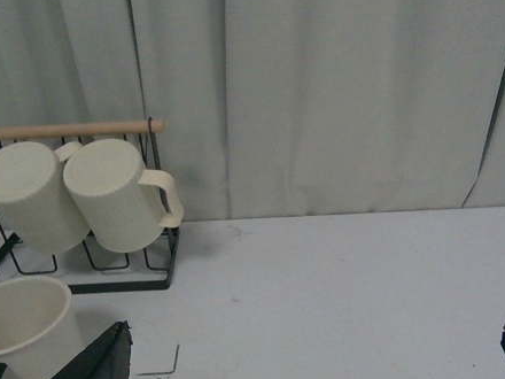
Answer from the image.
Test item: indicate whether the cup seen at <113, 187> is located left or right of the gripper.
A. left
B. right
A

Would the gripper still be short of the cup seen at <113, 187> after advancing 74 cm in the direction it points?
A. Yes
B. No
B

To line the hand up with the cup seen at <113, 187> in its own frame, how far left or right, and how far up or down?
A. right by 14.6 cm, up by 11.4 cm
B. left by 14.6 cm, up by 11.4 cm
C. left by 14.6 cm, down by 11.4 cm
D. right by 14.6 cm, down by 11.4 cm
C

